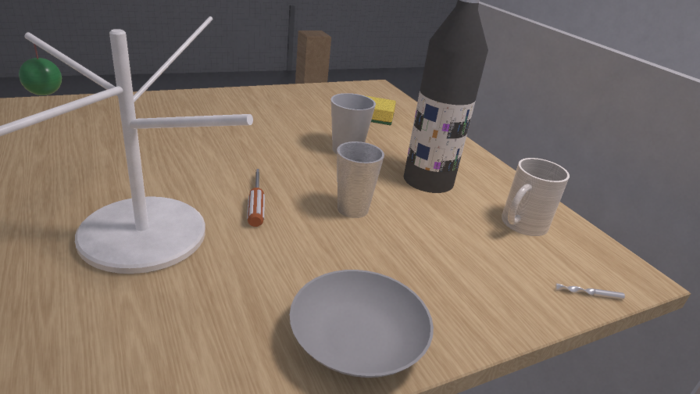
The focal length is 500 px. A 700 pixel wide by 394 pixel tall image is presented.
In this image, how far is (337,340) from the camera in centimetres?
53.2

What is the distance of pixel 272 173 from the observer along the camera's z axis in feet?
2.709

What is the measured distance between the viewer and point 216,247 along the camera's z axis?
0.648 meters

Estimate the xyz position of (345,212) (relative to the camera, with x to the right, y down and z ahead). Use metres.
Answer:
(-0.006, 0.022, 0.739)

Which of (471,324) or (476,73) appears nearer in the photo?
(471,324)

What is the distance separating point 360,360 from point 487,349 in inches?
5.74

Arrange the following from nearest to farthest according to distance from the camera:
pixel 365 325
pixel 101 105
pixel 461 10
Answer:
pixel 365 325, pixel 461 10, pixel 101 105

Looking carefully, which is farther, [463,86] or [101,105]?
[101,105]

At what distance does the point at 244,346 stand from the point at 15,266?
0.293 metres

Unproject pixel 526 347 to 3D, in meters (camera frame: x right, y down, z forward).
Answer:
(0.196, 0.168, 0.559)

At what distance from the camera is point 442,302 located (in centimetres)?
60.7

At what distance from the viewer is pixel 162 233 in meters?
0.637

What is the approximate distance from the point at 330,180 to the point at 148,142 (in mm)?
326

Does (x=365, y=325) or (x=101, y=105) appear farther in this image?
(x=101, y=105)

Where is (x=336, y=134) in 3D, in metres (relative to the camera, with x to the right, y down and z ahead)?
(-0.024, -0.112, 0.890)

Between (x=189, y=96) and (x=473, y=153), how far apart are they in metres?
0.603

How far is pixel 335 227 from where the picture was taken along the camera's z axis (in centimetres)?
71.6

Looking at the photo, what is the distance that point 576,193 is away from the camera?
1.077 m

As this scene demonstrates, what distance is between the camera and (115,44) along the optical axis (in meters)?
0.515

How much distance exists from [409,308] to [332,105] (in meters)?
0.430

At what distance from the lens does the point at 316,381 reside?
48.9cm

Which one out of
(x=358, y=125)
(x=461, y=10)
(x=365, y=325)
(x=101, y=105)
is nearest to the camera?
(x=365, y=325)

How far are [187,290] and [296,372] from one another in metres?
0.169
